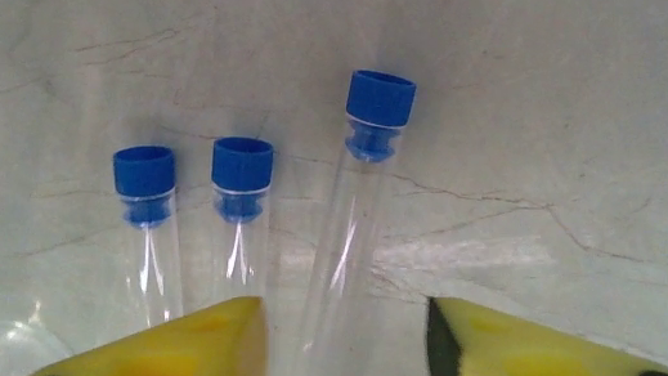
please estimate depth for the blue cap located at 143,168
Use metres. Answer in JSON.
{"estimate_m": 0.130}
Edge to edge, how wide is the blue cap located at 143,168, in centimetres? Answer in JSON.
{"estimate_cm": 1.5}
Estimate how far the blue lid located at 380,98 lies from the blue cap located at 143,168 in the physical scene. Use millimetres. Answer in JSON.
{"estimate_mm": 64}
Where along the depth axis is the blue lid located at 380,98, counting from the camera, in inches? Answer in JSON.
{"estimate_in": 4.6}
